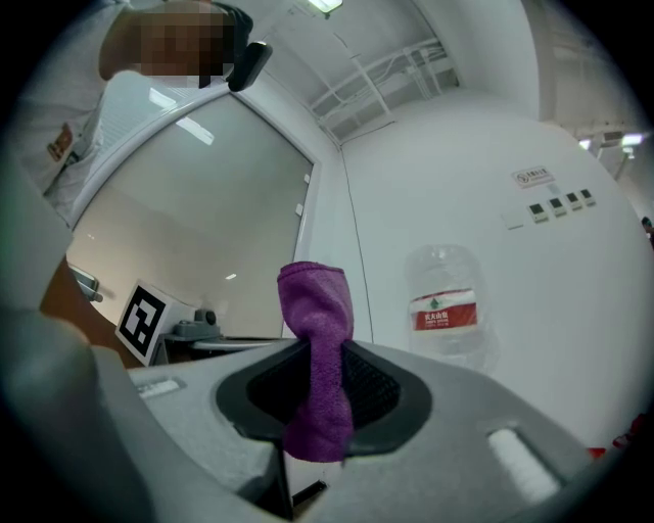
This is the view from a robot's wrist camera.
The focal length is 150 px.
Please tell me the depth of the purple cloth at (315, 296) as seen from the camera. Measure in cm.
10.5 cm
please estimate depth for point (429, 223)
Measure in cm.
68.9 cm
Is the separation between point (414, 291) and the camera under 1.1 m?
Yes
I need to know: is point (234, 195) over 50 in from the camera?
No
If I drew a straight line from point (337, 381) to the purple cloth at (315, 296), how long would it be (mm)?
62 mm
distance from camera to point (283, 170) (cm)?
92.6 cm
